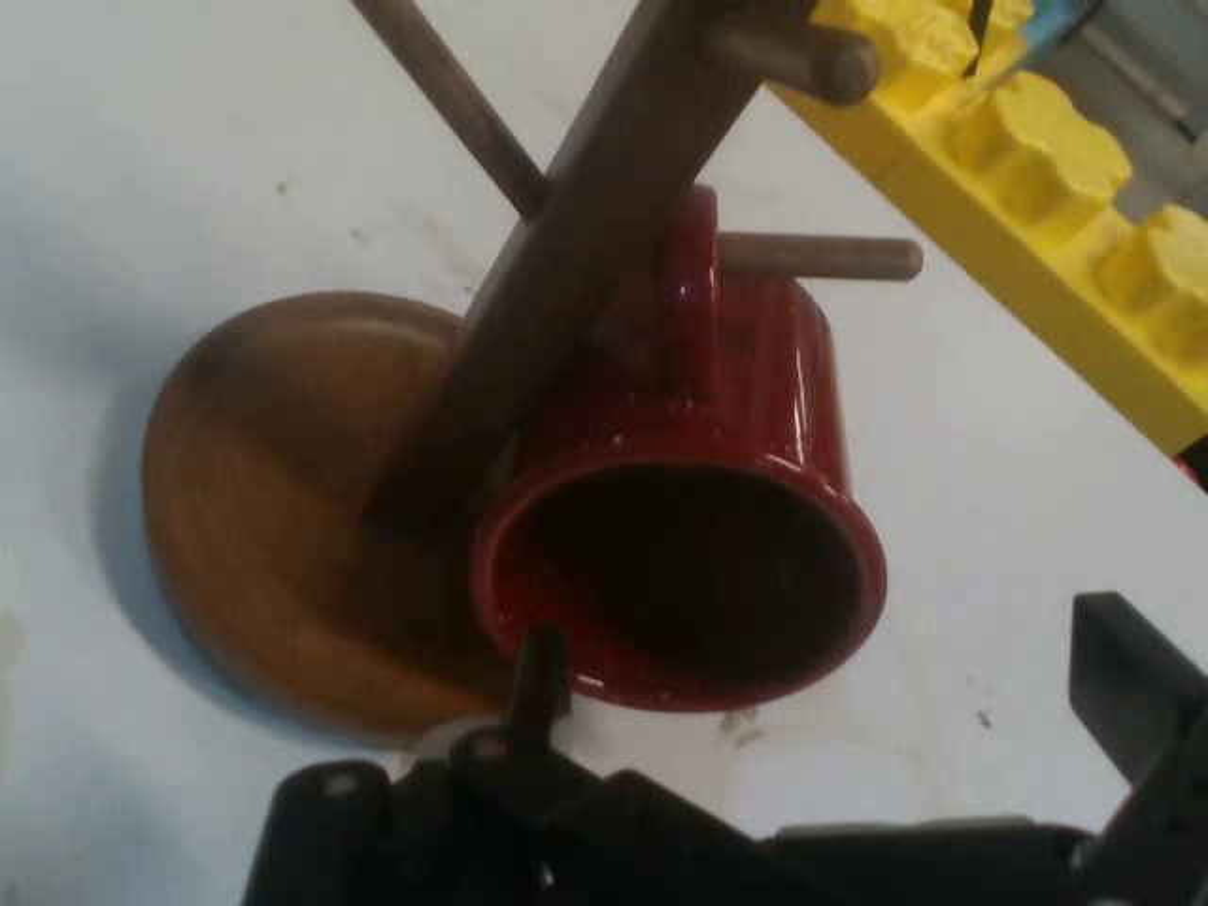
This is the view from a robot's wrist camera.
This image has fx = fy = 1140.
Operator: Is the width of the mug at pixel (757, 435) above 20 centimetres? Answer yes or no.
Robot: no
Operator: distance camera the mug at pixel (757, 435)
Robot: About 24.3 centimetres from the camera.
